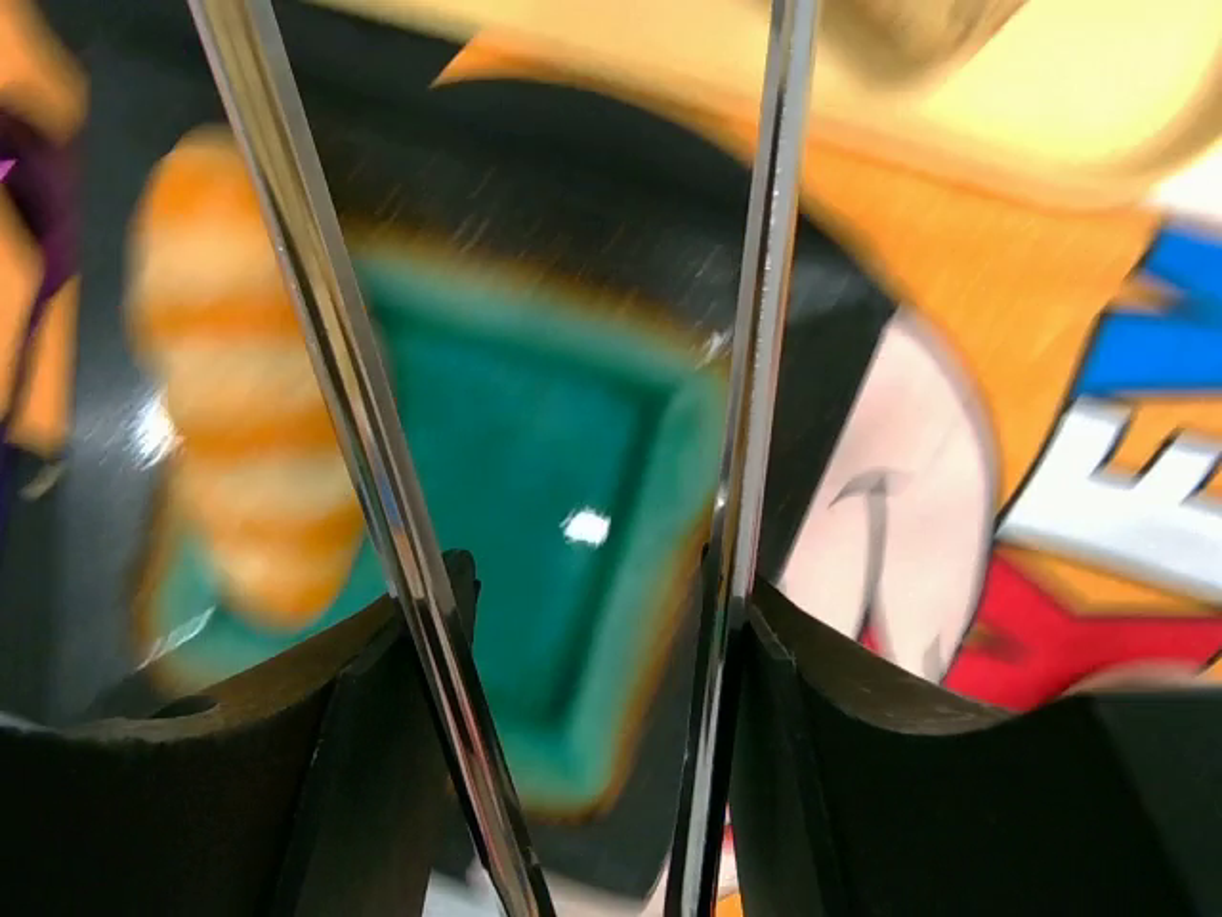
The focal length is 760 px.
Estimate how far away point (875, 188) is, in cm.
18.2
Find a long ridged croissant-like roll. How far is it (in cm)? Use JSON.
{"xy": [260, 486], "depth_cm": 19.0}
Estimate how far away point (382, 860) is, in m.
0.087
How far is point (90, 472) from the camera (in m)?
0.224
